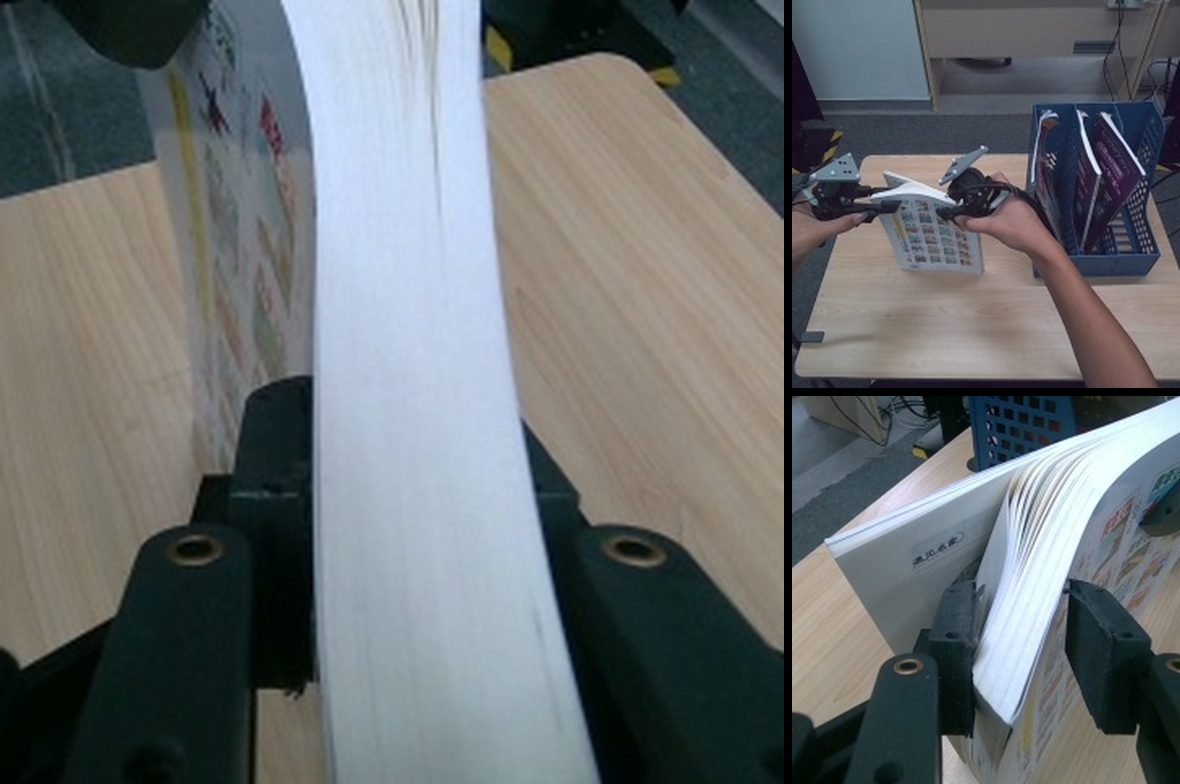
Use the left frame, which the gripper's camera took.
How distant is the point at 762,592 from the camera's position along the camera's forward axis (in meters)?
0.34

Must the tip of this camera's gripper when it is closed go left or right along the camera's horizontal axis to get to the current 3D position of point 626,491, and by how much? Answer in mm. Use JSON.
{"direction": "right", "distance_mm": 114}

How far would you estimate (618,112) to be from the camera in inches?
19.07

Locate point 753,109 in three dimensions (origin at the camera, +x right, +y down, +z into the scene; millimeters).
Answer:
(709, -562, 1491)

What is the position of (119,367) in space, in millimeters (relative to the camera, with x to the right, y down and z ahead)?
(-136, -12, 340)

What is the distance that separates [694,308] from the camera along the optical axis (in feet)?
1.35

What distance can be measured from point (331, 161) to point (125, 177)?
36.4 centimetres

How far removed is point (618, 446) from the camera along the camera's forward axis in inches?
14.23

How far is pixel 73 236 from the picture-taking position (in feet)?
1.23

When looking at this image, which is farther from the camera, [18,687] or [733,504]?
[733,504]

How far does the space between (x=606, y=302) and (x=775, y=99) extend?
4.568ft

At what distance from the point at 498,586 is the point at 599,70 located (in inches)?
20.32

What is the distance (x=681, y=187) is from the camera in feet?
1.50

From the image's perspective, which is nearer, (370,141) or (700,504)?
(370,141)

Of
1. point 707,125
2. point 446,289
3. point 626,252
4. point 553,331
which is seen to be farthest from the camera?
point 707,125

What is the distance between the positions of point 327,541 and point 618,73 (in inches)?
20.54

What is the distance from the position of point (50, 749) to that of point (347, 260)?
5.7 centimetres

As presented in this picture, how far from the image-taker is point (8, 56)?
4.237ft

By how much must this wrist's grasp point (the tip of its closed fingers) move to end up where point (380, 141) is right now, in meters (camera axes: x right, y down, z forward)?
(0.003, -0.035, -0.030)

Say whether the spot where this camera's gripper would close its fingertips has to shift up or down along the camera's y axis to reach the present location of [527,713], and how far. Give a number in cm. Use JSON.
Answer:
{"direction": "down", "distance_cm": 2.1}

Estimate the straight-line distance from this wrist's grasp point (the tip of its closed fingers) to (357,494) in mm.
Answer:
43

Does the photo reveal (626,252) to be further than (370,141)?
Yes

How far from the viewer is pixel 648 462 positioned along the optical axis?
360mm

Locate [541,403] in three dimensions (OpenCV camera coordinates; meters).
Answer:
(0.073, 0.006, 0.366)

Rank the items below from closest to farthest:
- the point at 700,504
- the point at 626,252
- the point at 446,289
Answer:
the point at 446,289 < the point at 700,504 < the point at 626,252

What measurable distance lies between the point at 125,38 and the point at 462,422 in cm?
9.2

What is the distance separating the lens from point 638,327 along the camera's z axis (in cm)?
39.9
